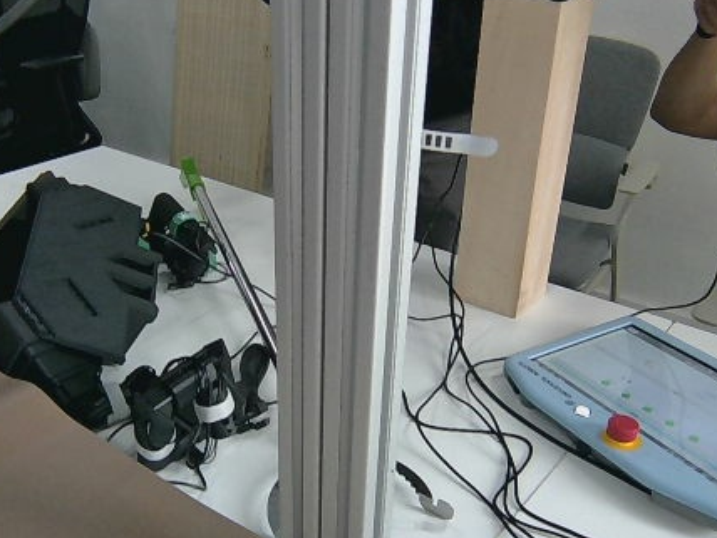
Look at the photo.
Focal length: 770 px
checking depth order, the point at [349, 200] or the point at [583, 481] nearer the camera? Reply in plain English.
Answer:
That would be the point at [349, 200].
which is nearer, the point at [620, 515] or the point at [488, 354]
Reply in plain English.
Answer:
The point at [620, 515], by the look of it.
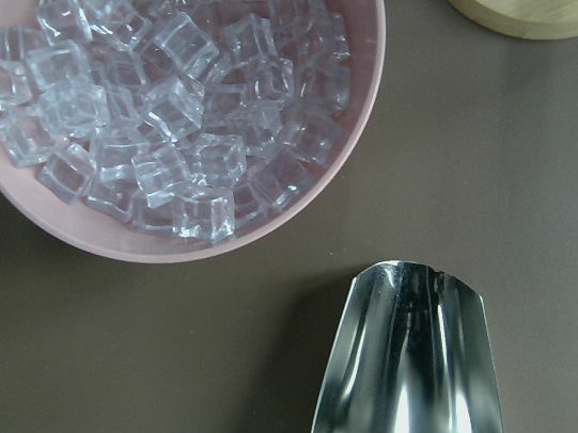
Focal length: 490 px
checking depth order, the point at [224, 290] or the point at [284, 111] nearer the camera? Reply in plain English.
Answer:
That would be the point at [284, 111].
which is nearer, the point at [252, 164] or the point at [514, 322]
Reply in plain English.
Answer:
The point at [252, 164], by the look of it.
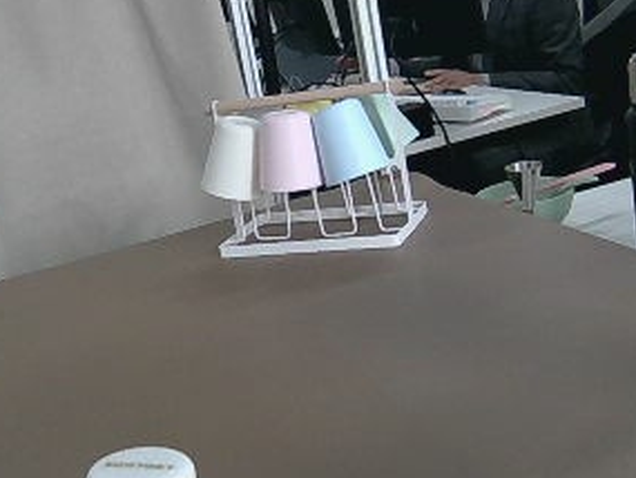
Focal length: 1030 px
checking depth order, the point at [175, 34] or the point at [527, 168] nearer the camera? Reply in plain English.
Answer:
That would be the point at [527, 168].
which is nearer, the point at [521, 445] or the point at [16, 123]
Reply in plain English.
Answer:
The point at [521, 445], by the look of it.
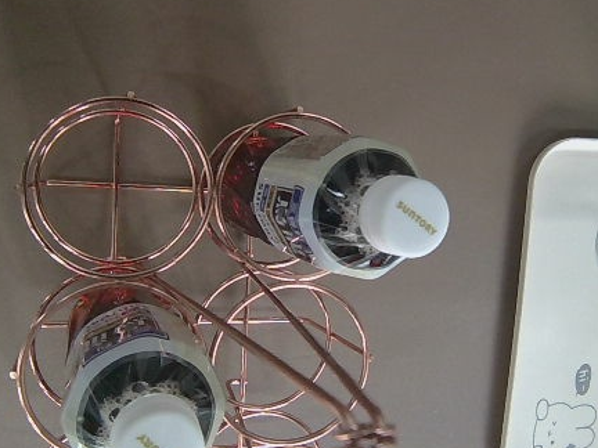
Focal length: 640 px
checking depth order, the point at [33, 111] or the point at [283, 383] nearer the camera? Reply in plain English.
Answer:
That would be the point at [33, 111].
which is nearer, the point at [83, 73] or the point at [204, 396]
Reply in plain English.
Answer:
The point at [204, 396], by the look of it.
